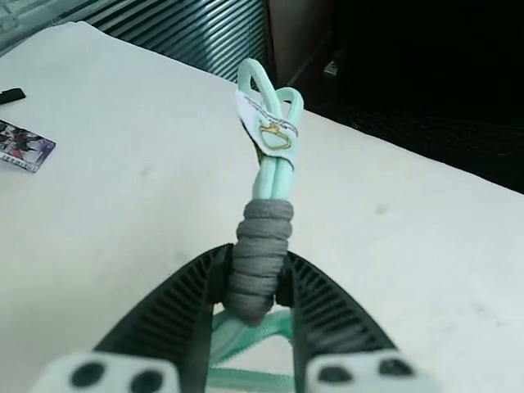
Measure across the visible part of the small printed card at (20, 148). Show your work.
Actual span ~ 4.3 cm
Edge pixels: (14, 164), (28, 131)
Apparent span = sqrt((28 - 14)**2 + (164 - 131)**2) = 36 px
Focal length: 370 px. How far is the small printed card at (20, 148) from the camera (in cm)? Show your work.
Depth = focal length * actual span / apparent span = 370 * 4.3 / 36 = 44.2 cm
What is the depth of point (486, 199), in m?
0.401
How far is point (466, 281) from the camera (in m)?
0.352
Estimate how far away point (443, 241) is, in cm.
37.5
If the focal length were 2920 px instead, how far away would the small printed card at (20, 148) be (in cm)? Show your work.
Depth = focal length * actual span / apparent span = 2920 * 4.3 / 36 = 348.8 cm
